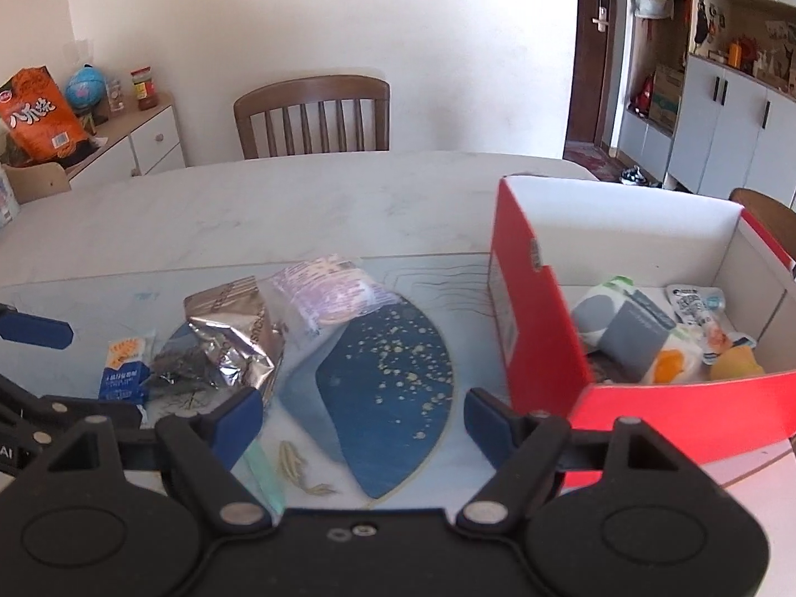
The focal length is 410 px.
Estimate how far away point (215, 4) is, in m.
0.940
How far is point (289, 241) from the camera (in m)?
0.448
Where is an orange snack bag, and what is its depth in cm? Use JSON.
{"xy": [36, 122], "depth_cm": 60.6}
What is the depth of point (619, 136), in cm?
248.9
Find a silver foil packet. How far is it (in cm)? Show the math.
Location: (240, 340)
Endpoints: (214, 288), (270, 393)
Apparent size = √((270 − 214)² + (393 − 288)²) = 119 px
True size ≈ 8.8 cm
Depth = focal length × true size / apparent size = 410 × 8.8 / 119 = 30.3 cm
